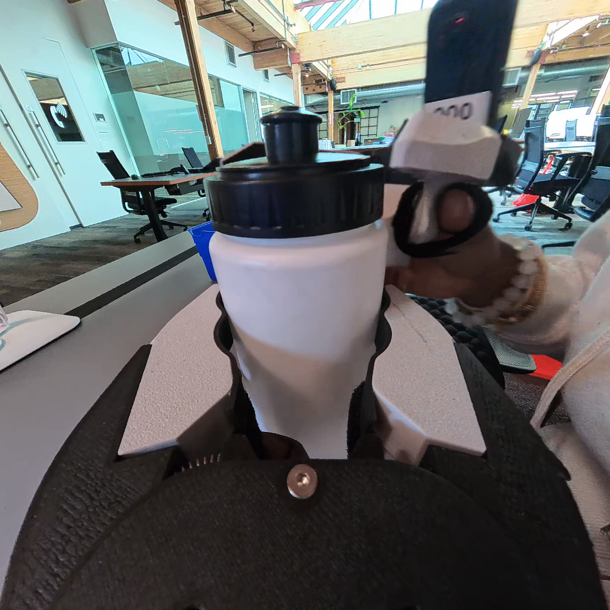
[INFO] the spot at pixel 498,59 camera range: 0.140 m
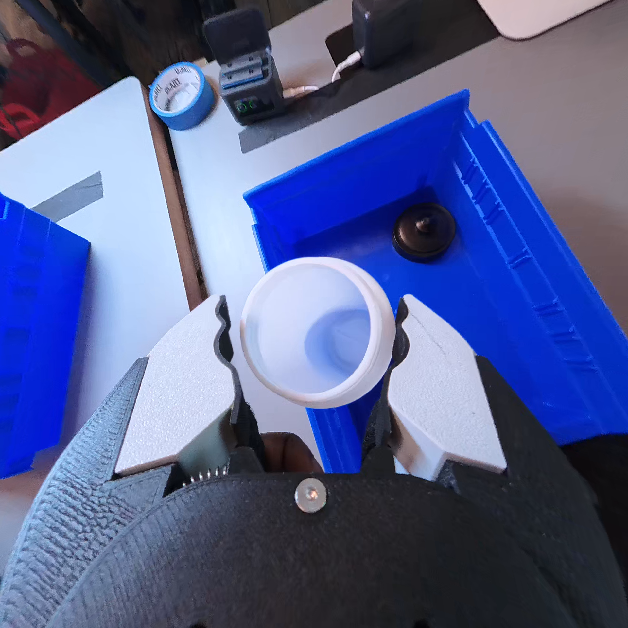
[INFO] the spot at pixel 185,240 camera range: 0.360 m
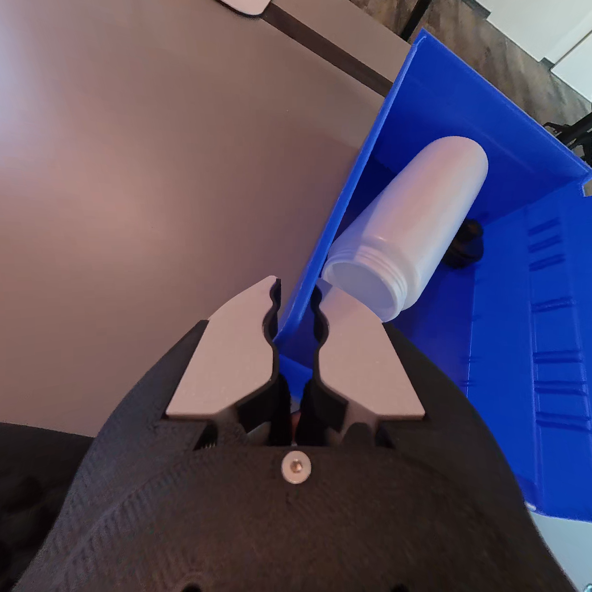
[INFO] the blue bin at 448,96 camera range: 0.226 m
